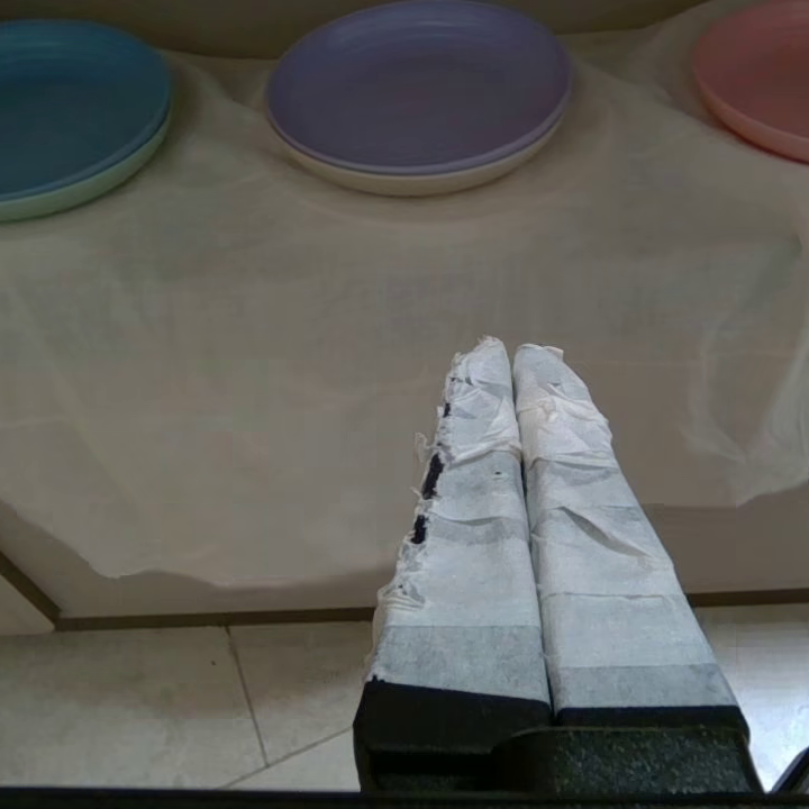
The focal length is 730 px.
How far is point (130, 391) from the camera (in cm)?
43.0
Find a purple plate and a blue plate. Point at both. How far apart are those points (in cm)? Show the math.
Purple plate: at (420, 88), depth ~ 50.5 cm
Blue plate: at (6, 110), depth ~ 51.3 cm
Difference across the image ~ 29.8 cm
Depth difference = 51.3 - 50.5 = 0.8 cm
Straight-line distance = sqrt(difference across the image**2 + depth difference**2) = sqrt(29.8**2 + 0.8**2) = 29.8 cm
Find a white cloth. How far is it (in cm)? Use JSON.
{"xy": [161, 355], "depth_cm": 42.6}
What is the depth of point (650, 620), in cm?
7.9
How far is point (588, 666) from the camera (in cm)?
7.4
